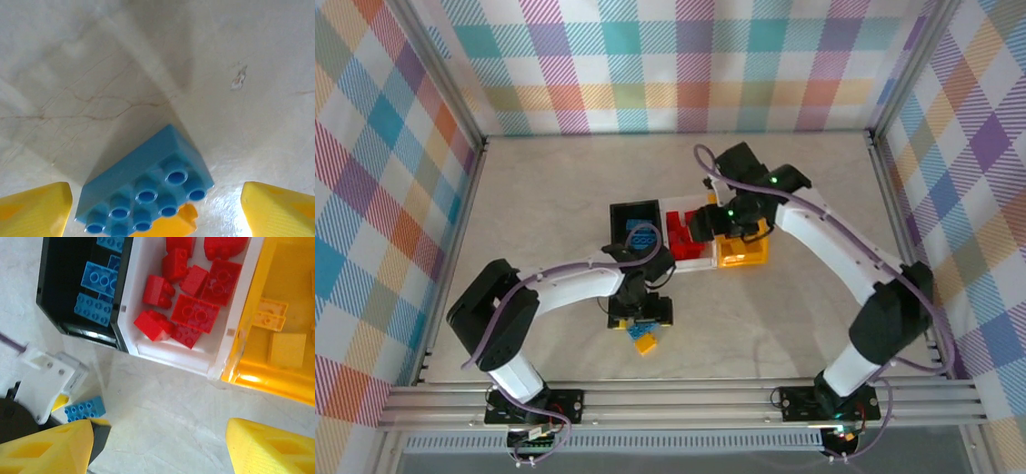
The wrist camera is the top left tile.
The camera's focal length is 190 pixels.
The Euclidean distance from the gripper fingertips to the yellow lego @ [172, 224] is 3.2cm.
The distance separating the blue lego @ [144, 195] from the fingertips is 0.9cm.
